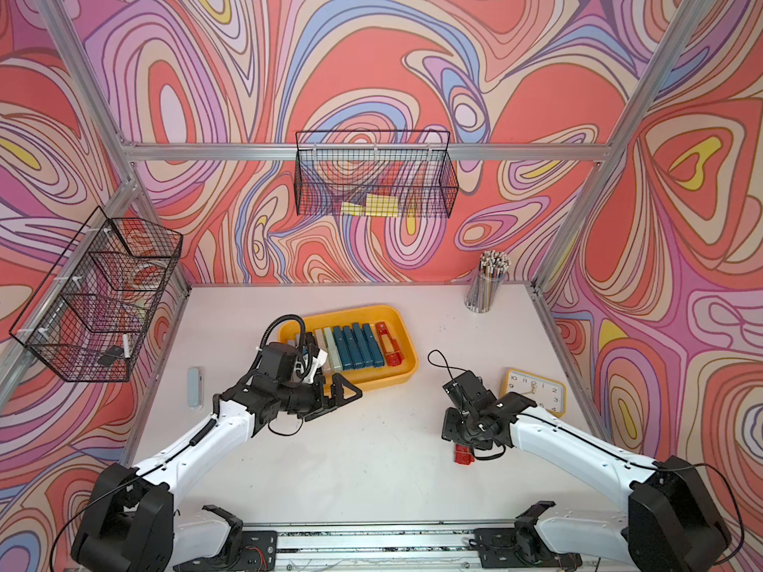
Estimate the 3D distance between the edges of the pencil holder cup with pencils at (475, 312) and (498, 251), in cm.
19.9
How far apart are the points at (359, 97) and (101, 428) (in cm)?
96.3
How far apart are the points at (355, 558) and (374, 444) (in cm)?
23.7
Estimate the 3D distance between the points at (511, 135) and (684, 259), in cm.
46.1
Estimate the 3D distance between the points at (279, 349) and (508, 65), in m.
0.776
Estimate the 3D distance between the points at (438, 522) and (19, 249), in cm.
96.2
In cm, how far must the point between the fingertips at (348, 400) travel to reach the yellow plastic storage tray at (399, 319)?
34.3
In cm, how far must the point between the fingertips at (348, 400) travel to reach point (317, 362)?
10.9
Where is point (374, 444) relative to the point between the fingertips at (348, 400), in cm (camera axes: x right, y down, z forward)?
6.3, 12.4, 9.0
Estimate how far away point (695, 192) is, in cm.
71.0
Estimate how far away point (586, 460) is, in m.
0.488
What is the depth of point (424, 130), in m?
0.909
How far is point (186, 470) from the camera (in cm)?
46.2
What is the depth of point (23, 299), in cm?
64.8
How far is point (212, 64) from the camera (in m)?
0.797
